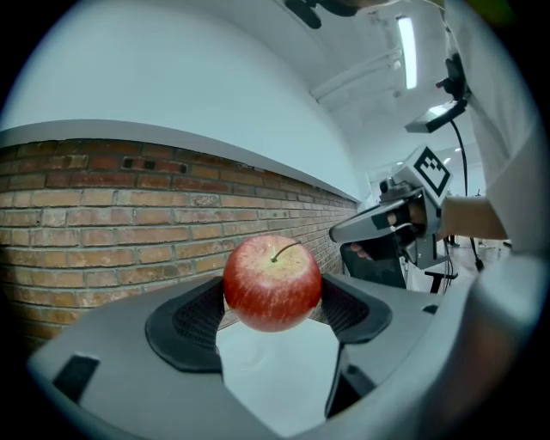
[INFO] nearest to cam (the surface at <375, 160>|the surface at <326, 121>): surface at <326, 121>
[INFO] the surface at <175, 233> → the surface at <350, 167> length (meters): 2.41
[INFO] the surface at <350, 167>-the surface at <365, 192> closer to camera: surface at <350, 167>
[INFO] distance camera to the surface at <175, 233> (meters): 0.35
